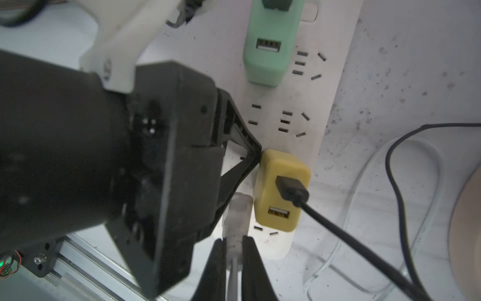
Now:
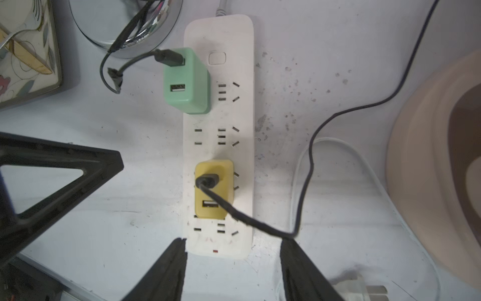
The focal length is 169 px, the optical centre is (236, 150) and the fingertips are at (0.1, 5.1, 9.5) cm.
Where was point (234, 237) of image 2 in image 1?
[271, 237]
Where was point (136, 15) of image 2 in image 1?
out of view
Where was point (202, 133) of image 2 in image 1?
[260, 111]
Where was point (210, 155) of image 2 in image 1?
[266, 141]
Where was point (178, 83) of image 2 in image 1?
[271, 38]
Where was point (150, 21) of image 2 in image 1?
out of view
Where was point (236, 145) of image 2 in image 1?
[301, 137]
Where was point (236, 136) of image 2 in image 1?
[304, 125]
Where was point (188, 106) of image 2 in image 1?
[268, 75]
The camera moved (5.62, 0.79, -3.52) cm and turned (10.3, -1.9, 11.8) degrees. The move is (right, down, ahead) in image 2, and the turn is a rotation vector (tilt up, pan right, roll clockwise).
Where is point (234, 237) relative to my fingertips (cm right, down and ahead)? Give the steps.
Match in image 1: (271, 237)
Lens distortion: small
With the camera's turn undone = (271, 237) rotated by (-10.3, 1.9, -11.8) degrees = (304, 269)
Disparity in x = 304 − 234 = 70 px
Pixels from centre = 304 − 236 = 68 px
Depth = (focal length × move right − pixels from centre × move ahead) / disparity = (169 × 5.62 − 68 × (-3.52)) / 70 = (949.78 − (-239.36)) / 70 = 1189.14 / 70 = 17.0 cm
Right of the camera ≈ -0.2 cm
Down from the camera ≈ 8.1 cm
From the fingertips = (right, down, depth) − fingertips = (-0.2, 8.1, 17.0) − (0.1, 5.1, 9.5) = (-0.3, 3.0, 7.5) cm
Between the fingers? no
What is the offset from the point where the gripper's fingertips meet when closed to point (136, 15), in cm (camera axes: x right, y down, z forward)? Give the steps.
Match in image 1: out of view, so can't triangulate
Estimated depth ≈ 19.3 cm
Right of the camera ≈ -11.5 cm
Down from the camera ≈ -14.4 cm
From the fingertips = (right, down, depth) − fingertips = (-11.5, -14.4, 19.3) − (0.1, 5.1, 9.5) = (-11.6, -19.5, 9.8) cm
Between the fingers? no
